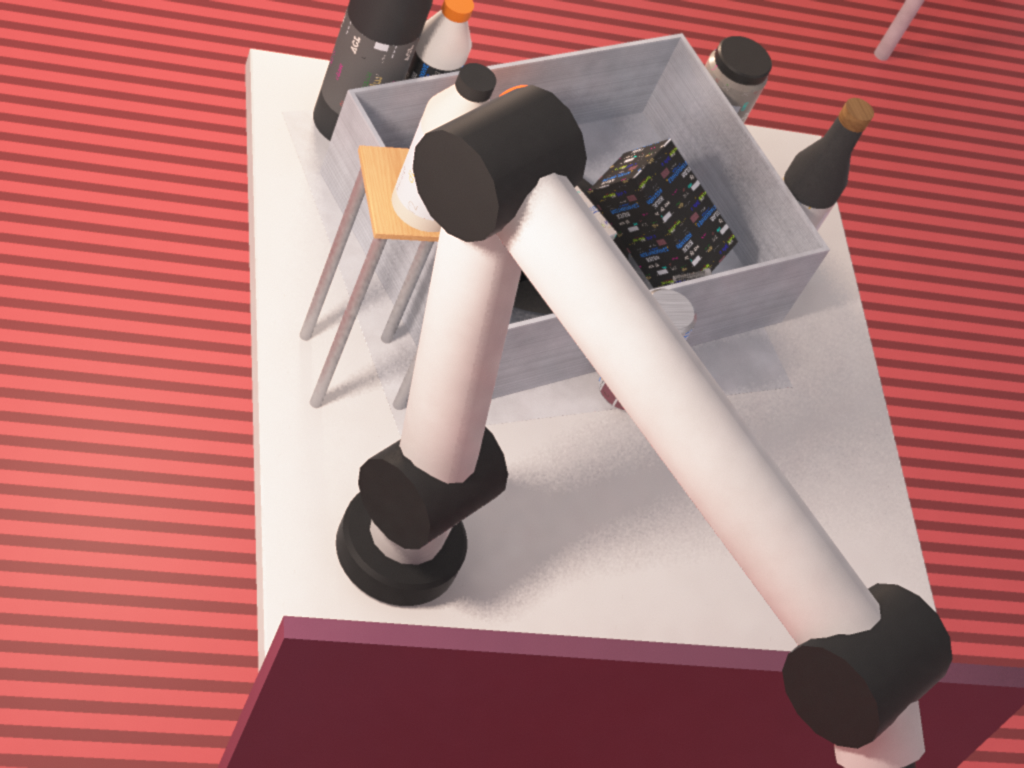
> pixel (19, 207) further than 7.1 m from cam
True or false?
false
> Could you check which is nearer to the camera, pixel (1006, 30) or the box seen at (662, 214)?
The box seen at (662, 214), it seems.
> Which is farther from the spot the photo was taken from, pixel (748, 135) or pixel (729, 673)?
That would be pixel (748, 135).
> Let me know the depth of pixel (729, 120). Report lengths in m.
Looks like 2.11 m.
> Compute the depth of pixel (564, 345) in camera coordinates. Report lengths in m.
It's roughly 1.92 m from the lens.
